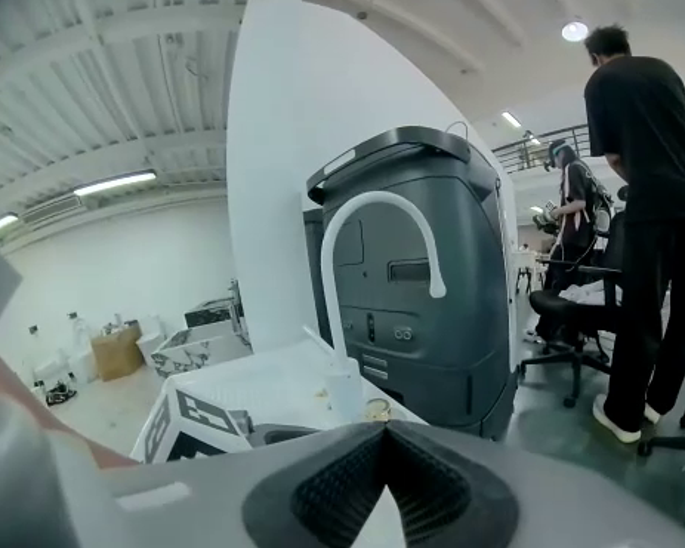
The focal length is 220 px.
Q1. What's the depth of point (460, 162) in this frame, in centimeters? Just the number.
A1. 44.0

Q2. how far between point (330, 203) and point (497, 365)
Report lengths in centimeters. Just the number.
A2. 71.8

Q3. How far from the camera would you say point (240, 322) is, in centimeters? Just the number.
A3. 111.0

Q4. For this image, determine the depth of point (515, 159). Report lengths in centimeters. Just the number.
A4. 419.3

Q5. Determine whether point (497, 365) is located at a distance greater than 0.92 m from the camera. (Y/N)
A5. N

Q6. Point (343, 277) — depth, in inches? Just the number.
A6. 27.1

